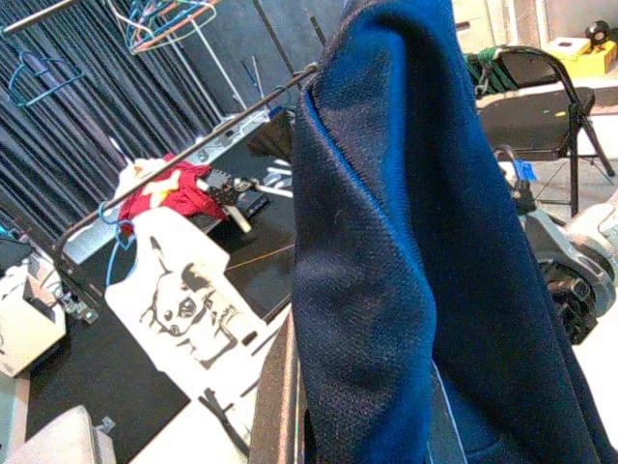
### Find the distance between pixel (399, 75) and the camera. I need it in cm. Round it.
approximately 7cm

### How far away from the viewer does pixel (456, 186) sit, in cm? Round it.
approximately 8cm

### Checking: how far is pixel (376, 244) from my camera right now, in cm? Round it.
approximately 6cm

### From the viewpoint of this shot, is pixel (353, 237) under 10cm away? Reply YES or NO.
YES

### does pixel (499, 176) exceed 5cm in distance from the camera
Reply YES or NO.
YES

